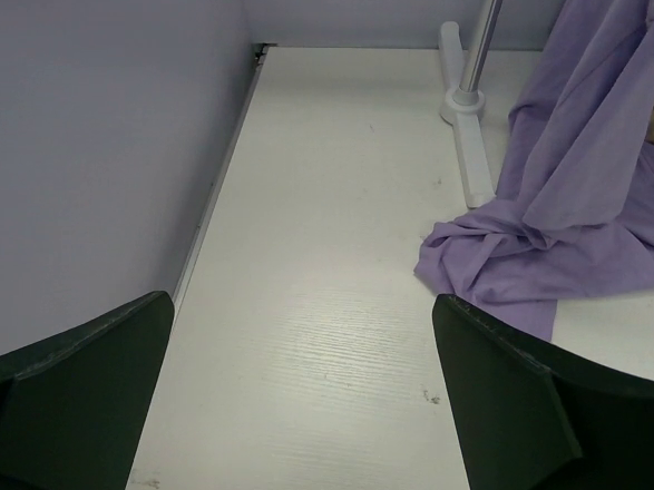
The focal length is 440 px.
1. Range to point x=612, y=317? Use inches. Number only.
17.8
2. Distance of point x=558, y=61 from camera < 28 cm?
no
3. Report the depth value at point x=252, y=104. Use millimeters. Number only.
686
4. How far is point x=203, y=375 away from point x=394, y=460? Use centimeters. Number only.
21.1
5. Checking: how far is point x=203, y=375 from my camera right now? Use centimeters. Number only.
45.5
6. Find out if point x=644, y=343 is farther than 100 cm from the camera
no
